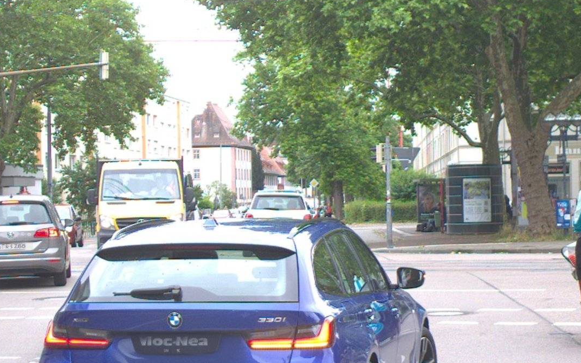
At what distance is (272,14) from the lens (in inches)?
2266

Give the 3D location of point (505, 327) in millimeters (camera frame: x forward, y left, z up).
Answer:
(20695, -2400, -1619)

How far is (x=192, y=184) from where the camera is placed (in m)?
43.4

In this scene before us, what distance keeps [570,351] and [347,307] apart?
836 cm

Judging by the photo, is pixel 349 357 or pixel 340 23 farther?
pixel 340 23

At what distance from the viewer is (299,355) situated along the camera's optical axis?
951 cm

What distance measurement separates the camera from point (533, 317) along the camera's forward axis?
72.8ft

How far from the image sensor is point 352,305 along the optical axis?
9664 millimetres

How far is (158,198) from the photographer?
134 ft

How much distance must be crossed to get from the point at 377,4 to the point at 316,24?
13.4 metres

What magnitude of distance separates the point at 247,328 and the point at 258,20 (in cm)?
4893

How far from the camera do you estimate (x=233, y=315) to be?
30.9 feet

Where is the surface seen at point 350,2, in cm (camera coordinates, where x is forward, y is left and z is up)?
(5367, -174, 511)

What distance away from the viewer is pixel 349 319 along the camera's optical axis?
9.84 meters

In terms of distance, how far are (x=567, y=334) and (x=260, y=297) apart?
10.7 m

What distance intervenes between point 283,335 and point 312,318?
7.8 inches

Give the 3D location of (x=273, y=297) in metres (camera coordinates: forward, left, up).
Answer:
(9.55, 0.09, -0.59)

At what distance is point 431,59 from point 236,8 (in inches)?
814

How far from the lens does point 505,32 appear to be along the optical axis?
60108mm
